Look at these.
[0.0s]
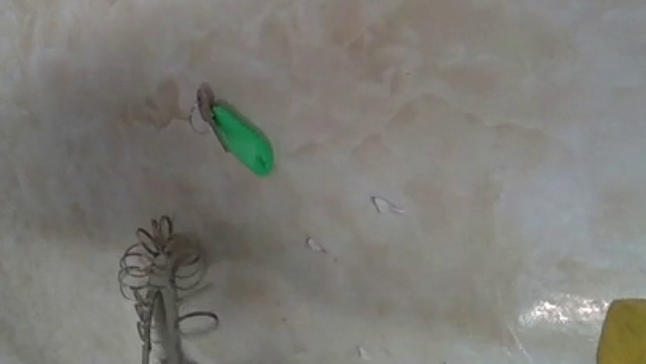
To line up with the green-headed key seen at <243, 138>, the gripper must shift left.
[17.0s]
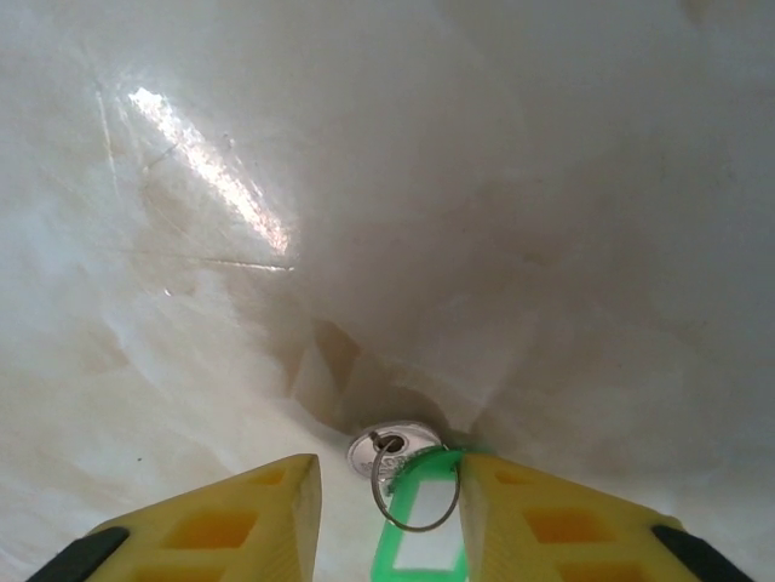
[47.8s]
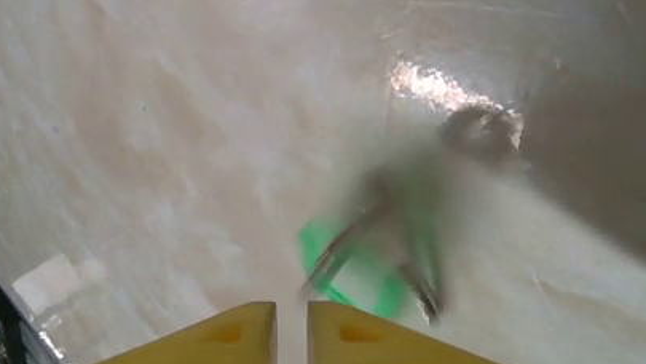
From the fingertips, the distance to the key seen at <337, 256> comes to 51 mm.
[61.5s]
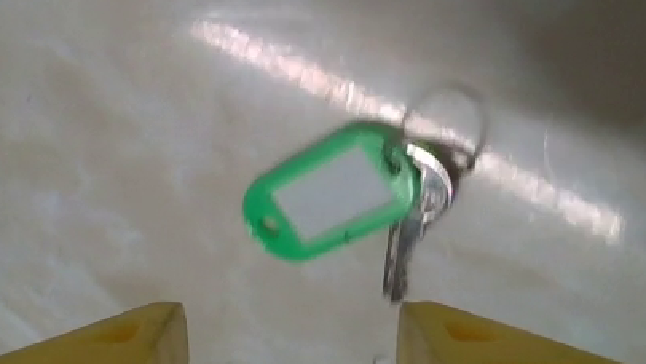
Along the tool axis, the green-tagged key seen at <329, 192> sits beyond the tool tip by 48 mm.
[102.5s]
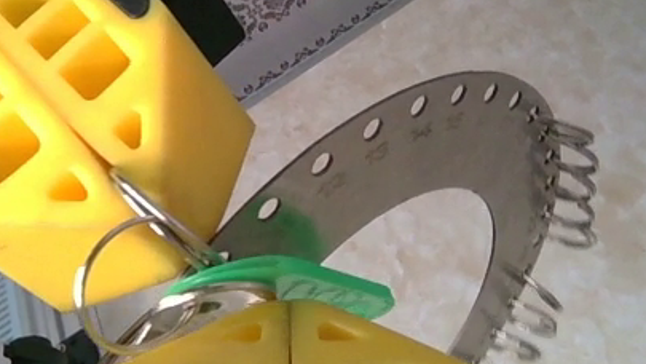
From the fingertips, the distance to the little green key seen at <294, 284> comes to 7 mm.
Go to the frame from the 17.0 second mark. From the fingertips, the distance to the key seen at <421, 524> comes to 19 mm.
